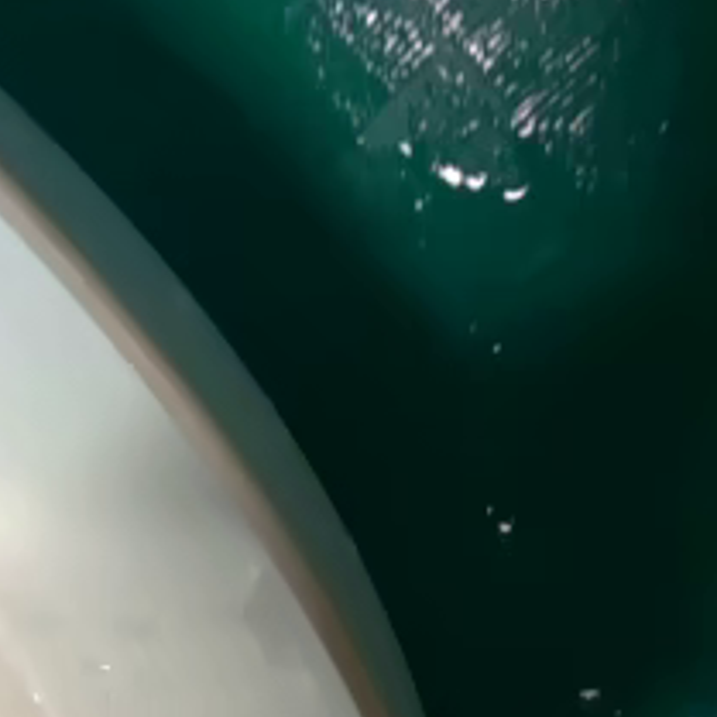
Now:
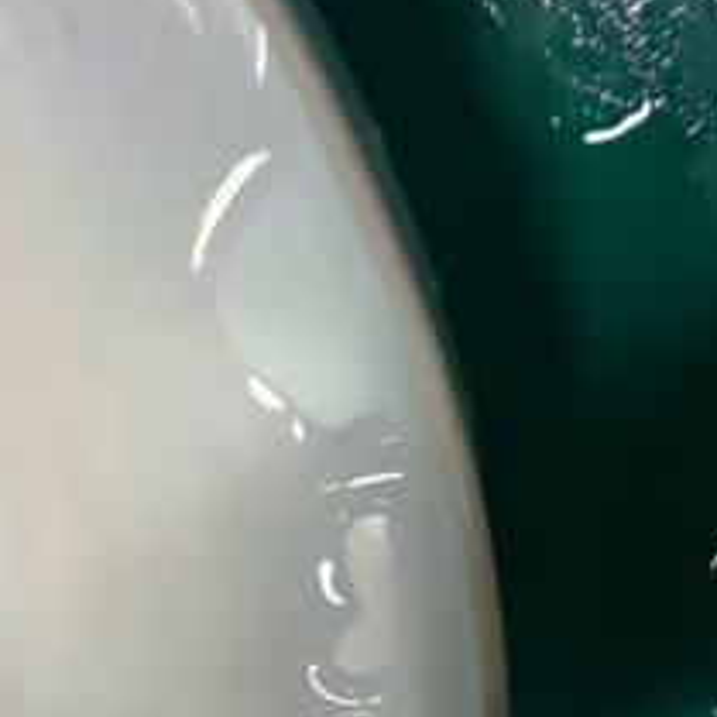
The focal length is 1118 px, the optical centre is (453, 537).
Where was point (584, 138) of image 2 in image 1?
moved
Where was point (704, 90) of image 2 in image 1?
moved
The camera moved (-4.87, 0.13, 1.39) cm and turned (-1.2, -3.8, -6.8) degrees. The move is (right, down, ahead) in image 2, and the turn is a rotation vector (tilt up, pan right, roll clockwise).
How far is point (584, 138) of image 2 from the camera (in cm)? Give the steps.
Match in image 1: it moved, so can't triangulate
Depth ≈ 7.7 cm
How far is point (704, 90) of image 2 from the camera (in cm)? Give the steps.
Match in image 1: it moved, so can't triangulate
Depth ≈ 7.4 cm
